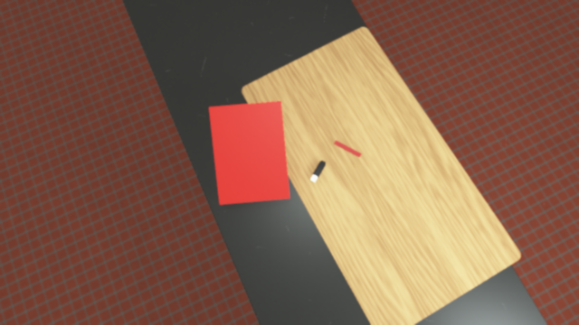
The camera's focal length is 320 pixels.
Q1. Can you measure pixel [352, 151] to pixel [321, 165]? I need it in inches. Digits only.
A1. 3.3

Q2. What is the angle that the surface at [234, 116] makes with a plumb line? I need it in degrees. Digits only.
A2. 72

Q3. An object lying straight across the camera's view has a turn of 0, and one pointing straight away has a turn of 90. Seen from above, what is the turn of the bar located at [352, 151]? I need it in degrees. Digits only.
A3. 29

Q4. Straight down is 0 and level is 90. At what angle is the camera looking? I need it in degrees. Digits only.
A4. 12

